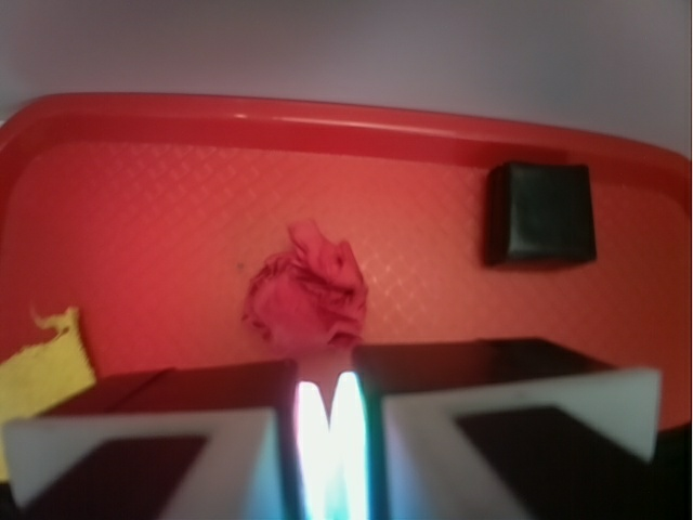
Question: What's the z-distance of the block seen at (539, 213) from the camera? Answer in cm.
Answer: 15.5 cm.

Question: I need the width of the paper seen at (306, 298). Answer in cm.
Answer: 5.5 cm.

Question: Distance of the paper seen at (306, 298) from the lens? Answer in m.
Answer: 0.167 m.

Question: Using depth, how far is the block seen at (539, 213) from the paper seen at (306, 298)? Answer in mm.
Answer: 111 mm.

